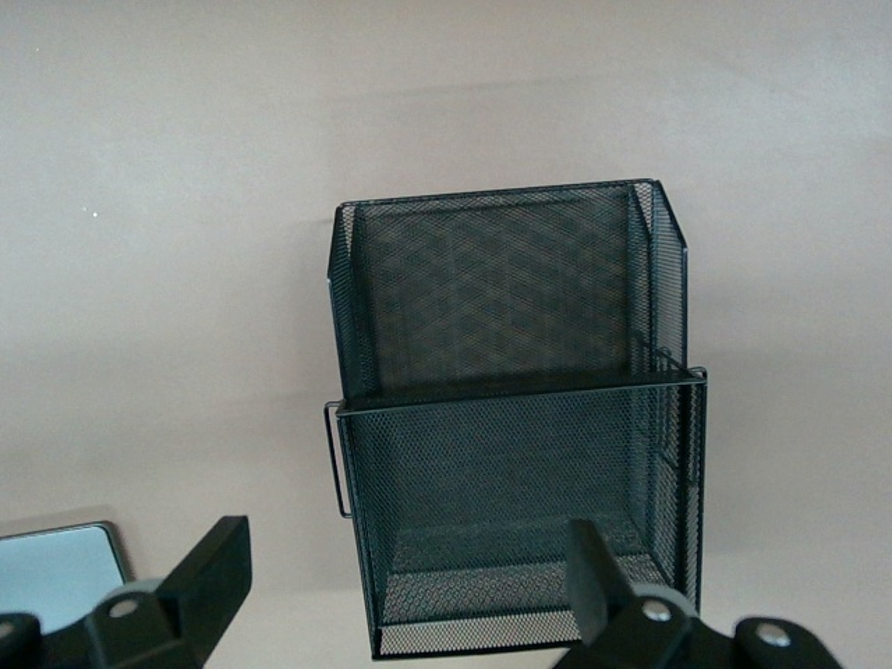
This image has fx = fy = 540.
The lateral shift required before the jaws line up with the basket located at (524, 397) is 0.061 m to the right.
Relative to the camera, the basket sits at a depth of 0.349 m.
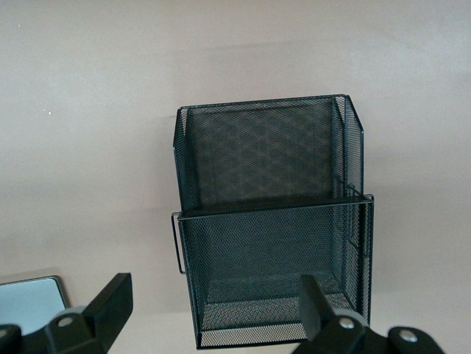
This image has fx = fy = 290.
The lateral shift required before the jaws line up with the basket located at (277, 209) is 0.061 m to the right.
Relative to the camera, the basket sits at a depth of 0.348 m.
